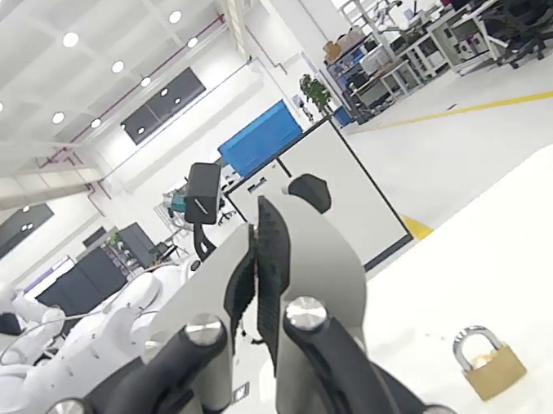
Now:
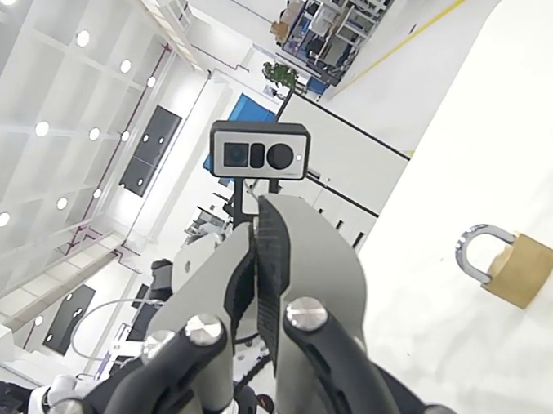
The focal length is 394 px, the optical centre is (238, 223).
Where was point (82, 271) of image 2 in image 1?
[50, 190]
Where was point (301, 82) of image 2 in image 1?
[330, 106]
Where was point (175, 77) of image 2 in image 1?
[216, 48]
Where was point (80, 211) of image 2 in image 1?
[72, 132]
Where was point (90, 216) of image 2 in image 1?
[79, 142]
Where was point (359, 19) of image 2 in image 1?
[408, 74]
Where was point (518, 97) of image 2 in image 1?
[538, 233]
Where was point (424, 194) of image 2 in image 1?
[425, 273]
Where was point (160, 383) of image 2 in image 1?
on the gripper
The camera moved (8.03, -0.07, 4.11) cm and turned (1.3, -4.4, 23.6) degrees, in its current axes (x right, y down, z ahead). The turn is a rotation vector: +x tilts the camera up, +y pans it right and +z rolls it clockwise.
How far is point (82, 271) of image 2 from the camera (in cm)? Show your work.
In image 1: (50, 190)
Lens distortion: small
Corrected for the turn = (50, 190) rotated by (-1.3, 4.4, -23.6) degrees = (89, 269)
Disparity in x = 89 − 82 = 7 px, too small to triangulate
Depth ≈ 608.8 cm
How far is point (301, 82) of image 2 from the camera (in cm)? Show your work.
In image 1: (330, 106)
Lens distortion: small
Corrected for the turn = (330, 106) rotated by (-1.3, 4.4, -23.6) degrees = (307, 80)
Disparity in x = 307 − 301 = 6 px, too small to triangulate
Depth ≈ 607.6 cm
